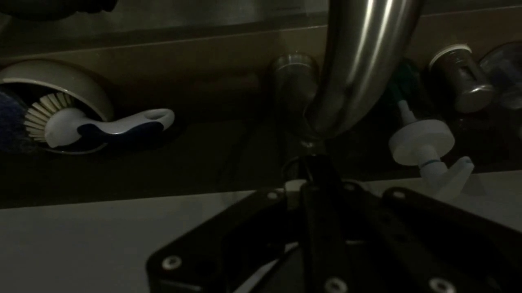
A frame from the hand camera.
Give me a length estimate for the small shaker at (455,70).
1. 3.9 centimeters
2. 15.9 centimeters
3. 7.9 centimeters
3
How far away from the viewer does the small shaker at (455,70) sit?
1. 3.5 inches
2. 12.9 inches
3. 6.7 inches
2
